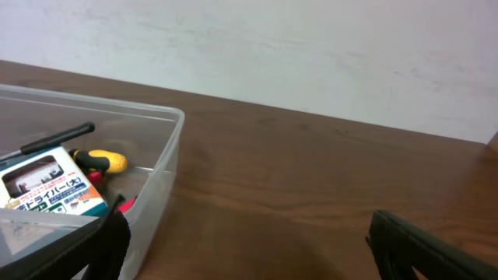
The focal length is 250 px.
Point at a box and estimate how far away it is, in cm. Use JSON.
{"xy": [137, 131], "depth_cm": 33.7}
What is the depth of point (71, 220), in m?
0.174
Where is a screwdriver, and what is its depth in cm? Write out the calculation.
Location: (101, 160)
Endpoints: (97, 170), (98, 150)
Span in the image = sqrt((98 - 97)**2 + (170 - 150)**2) = 20 px
Real span ~ 2.5 cm
Depth = focal length * real span / span in the image = 250 * 2.5 / 20 = 31.2 cm
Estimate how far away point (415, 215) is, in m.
0.364
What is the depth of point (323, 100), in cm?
59.9
